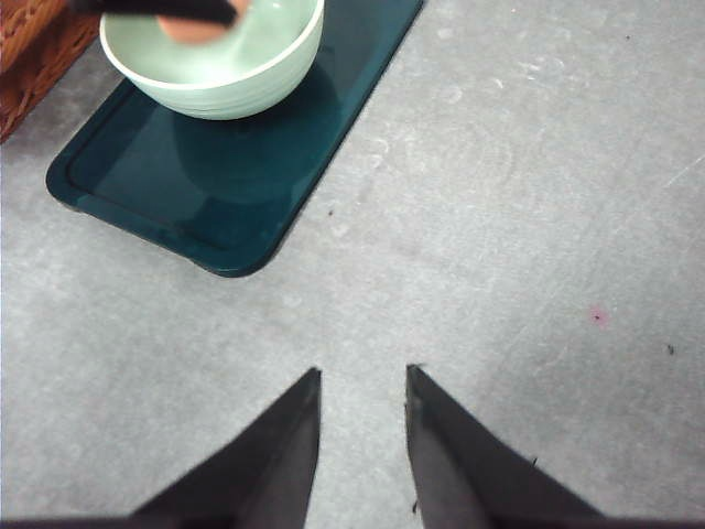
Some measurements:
Q1. Q: distance between point (520, 204) and point (398, 387) in cm?
A1. 13.0 cm

Q2. Can you tell how far point (137, 511) is from the camera in cm?
A2. 6.9 cm

Q3. which is deeper point (107, 63) or point (509, 381)
A3. Point (107, 63)

Q4. Which one is closer up, point (520, 204) or point (398, 387)?
A4. Point (398, 387)

Q5. depth of point (228, 106)
I need it in cm.
A5. 28.4 cm

Q6. Depth reading at point (310, 246) in cm?
A6. 29.3 cm

Q7. From point (310, 246), how far is point (228, 106) in cm?
A7. 9.2 cm

